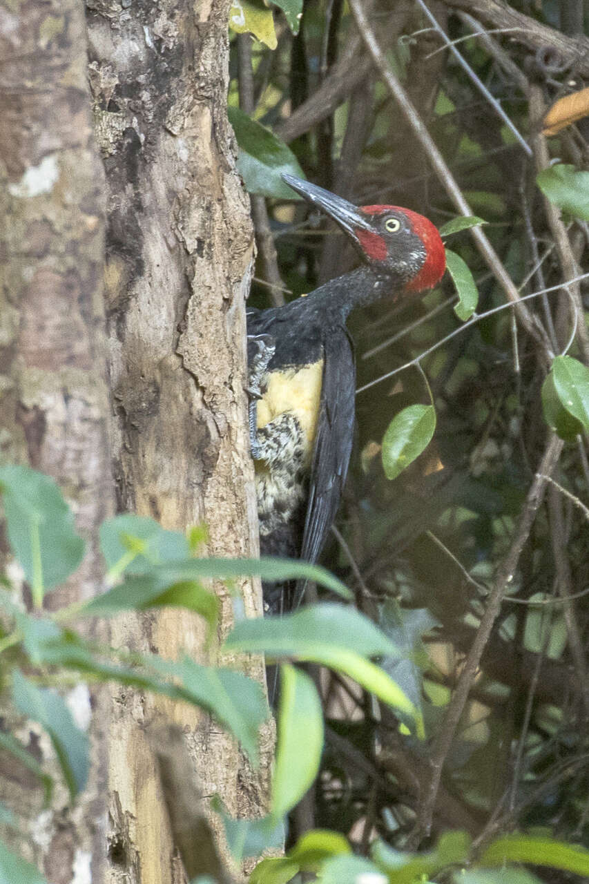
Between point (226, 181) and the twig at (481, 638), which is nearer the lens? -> Point (226, 181)
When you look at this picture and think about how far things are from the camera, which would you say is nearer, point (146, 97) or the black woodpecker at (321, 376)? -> Point (146, 97)
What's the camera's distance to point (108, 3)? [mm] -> 697 mm
